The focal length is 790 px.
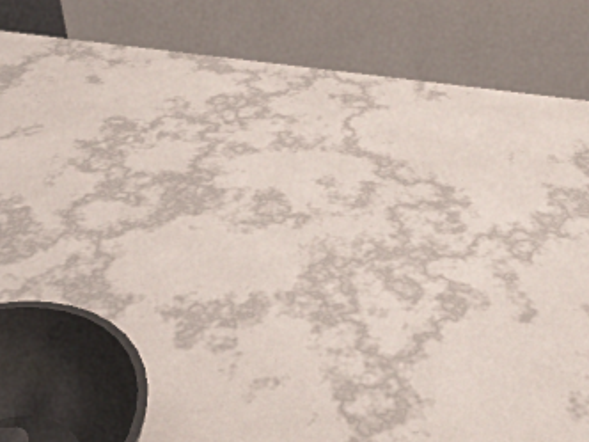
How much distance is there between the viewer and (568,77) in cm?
58.3

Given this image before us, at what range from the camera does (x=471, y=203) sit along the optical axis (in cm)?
37.6

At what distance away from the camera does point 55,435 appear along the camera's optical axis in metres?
0.274

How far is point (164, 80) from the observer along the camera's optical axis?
0.482m

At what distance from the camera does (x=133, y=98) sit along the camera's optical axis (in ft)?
1.525

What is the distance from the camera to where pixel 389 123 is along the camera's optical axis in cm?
43.8

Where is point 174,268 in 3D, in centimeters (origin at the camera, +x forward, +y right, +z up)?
(34.5, -5.0, -2.0)

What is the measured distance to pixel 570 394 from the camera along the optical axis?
0.284 m

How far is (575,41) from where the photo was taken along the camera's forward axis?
1.853ft

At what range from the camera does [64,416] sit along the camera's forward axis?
27.8cm
